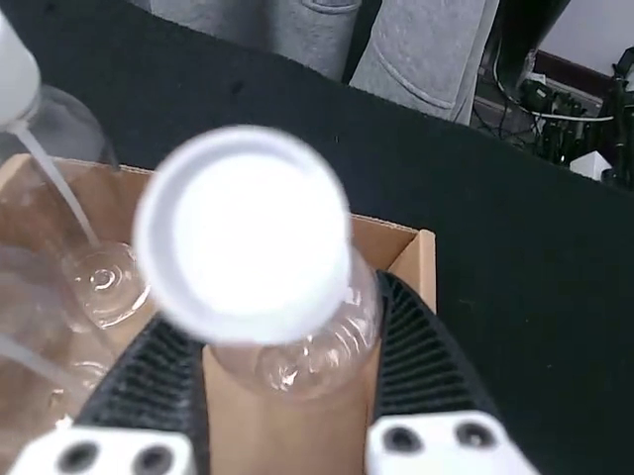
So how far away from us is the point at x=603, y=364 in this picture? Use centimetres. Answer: 19.5cm
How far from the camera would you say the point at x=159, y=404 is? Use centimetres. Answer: 8.7cm
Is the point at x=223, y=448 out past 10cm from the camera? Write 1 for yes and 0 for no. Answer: 1
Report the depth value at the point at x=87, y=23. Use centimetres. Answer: 28.8cm
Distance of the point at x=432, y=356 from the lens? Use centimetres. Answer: 9.9cm
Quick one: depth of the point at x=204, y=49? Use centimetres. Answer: 28.7cm
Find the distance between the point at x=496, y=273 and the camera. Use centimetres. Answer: 21.4cm
